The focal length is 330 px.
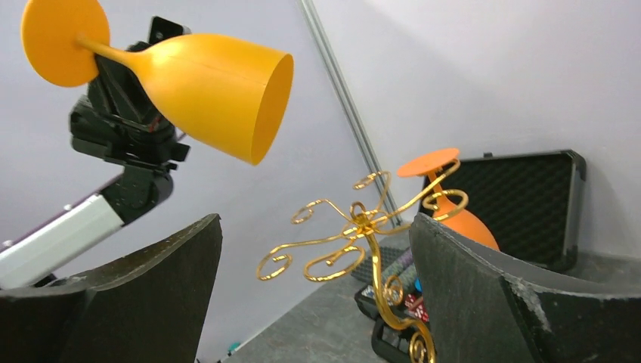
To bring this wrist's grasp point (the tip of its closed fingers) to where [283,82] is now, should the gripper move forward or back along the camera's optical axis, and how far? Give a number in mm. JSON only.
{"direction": "forward", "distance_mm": 91}

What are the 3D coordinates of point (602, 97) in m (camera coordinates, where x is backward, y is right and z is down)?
(-0.512, 0.449, -0.135)

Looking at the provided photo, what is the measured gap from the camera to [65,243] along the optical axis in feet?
1.404

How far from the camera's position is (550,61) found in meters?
0.548

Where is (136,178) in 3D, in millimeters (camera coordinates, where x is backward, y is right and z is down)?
(-419, -235, -5)

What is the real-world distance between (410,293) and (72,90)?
823mm

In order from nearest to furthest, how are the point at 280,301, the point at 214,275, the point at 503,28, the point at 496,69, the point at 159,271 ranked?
the point at 159,271 < the point at 214,275 < the point at 503,28 < the point at 496,69 < the point at 280,301

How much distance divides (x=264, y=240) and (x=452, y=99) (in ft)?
1.985

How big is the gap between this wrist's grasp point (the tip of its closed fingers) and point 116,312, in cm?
9.0

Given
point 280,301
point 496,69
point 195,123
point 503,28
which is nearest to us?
point 195,123

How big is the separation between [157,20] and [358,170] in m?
0.761

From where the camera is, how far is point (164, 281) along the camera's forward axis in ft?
0.302

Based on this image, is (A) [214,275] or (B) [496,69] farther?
(B) [496,69]

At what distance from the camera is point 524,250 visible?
1.953 feet

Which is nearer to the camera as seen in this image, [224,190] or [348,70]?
[224,190]

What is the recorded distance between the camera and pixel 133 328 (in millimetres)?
77

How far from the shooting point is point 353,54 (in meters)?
0.919

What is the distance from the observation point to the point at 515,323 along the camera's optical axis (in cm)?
6.9

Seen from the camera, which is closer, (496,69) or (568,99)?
(568,99)

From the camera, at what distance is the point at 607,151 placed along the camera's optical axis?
1.771 feet

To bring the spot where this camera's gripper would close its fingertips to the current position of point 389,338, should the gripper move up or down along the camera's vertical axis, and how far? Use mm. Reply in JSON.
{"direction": "down", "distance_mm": 270}

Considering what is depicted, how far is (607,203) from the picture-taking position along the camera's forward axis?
1.883 ft

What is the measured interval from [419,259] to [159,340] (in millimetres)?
98

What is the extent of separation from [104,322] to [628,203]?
0.746 metres

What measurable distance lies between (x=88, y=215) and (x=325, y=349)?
1.651ft

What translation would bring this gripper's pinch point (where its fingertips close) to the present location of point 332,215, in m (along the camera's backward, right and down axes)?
(-0.872, 0.045, 0.087)

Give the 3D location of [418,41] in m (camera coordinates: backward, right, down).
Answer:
(-0.736, 0.225, -0.318)
